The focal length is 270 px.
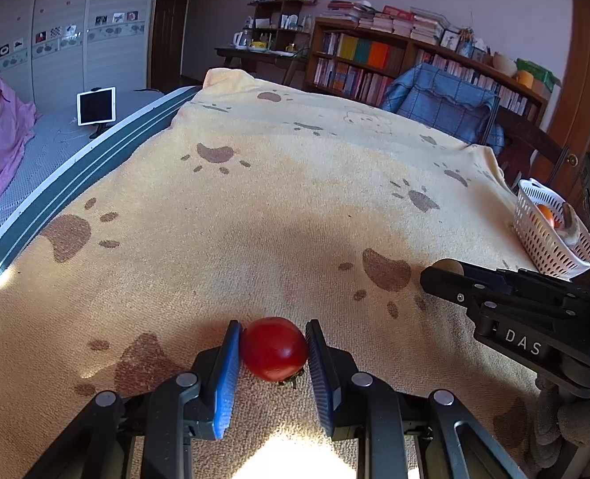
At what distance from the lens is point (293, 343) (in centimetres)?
10.5

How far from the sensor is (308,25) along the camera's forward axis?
1.817 metres

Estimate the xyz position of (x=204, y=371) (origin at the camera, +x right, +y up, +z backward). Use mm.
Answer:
(-29, -43, -78)

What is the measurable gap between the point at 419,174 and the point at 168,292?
0.337 meters

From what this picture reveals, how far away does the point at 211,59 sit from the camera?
3369 millimetres

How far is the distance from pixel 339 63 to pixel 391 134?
165.2 centimetres

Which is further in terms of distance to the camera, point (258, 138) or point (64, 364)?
point (258, 138)

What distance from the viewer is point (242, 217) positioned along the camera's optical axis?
0.205m

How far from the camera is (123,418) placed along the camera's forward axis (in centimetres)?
5.3

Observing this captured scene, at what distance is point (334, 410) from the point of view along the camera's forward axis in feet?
0.219

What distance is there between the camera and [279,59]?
5.698ft

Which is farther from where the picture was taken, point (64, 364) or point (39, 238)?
point (39, 238)

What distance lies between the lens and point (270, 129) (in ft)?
1.076

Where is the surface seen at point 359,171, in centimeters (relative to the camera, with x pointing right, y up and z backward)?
(7.6, 7.9, -30.5)

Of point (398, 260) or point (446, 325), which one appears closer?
point (446, 325)

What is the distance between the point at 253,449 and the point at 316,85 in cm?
217.0

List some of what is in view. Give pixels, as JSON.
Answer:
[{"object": "orange fruit", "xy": [547, 214]}]
